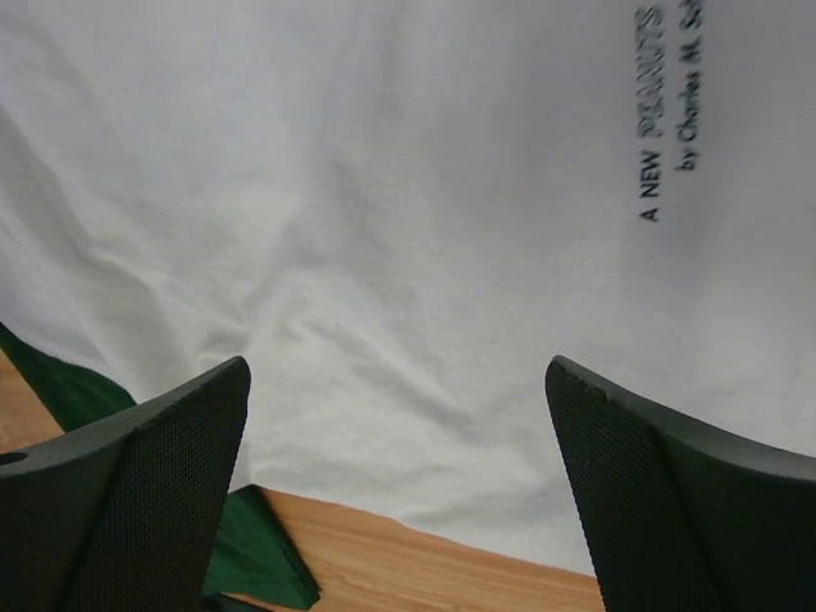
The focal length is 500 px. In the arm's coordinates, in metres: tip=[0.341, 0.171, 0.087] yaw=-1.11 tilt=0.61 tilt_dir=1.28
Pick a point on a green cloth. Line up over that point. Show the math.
Green cloth: at (256, 561)
Going straight down, the gripper lands at: (477, 284)
Gap right in the picture ≈ -0.163 m
Gap up in the picture ≈ -0.275 m
Picture right, in the arm's axes = (cos(yaw), sin(yaw)) = (cos(-1.11), sin(-1.11)) = (0.445, -0.896)
Picture up, in the arm's axes = (-sin(yaw), cos(yaw)) = (0.896, 0.445)
Move = gap right * picture right + gap up * picture up = -0.163 * (0.445, -0.896) + (-0.275) * (0.896, 0.445) = (-0.319, 0.024) m
New position = tip + move = (0.341, 0.171) + (-0.319, 0.024) = (0.022, 0.195) m
Distance to move = sqrt((-0.319)^2 + 0.024^2) = 0.320 m
Lined up before moving (within 0.02 m)? 0.320 >= 0.02, so no
